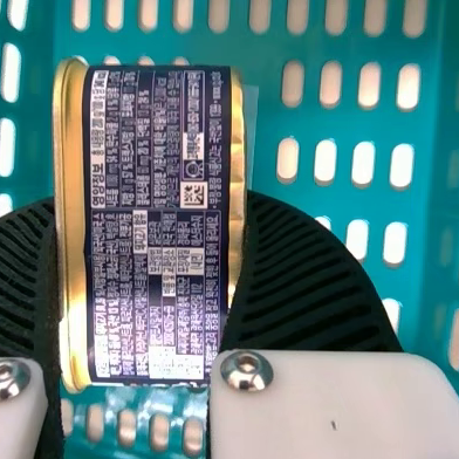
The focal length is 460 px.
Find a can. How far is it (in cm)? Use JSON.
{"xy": [151, 153], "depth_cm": 11.0}
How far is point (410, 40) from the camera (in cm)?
21.7
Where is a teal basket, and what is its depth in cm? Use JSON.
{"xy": [392, 45], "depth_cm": 21.8}
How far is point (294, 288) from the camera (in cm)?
9.4
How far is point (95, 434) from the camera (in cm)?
25.1
